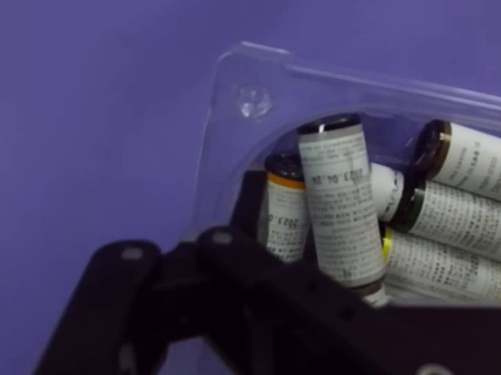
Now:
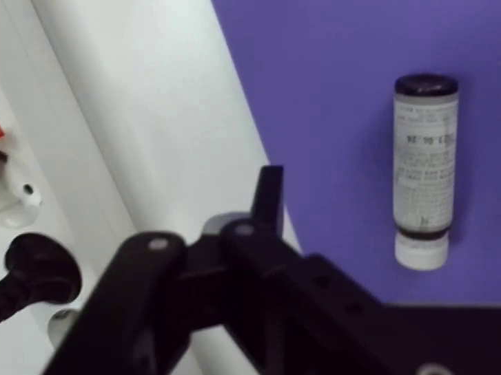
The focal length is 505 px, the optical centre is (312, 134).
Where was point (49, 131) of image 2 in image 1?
out of view
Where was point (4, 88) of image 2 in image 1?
out of view
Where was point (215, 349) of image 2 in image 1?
out of view
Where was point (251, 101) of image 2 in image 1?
out of view
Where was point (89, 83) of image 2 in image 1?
out of view
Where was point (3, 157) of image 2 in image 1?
out of view
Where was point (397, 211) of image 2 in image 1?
moved
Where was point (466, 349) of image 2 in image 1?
on the gripper
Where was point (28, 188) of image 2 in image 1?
out of view
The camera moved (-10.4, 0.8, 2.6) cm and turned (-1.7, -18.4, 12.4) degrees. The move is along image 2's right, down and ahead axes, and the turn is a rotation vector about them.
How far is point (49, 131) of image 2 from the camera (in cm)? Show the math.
Same point in image 1: out of view, so can't triangulate
Depth ~ 22.3 cm
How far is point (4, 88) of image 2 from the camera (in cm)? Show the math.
Same point in image 1: out of view, so can't triangulate
Depth ~ 20.8 cm
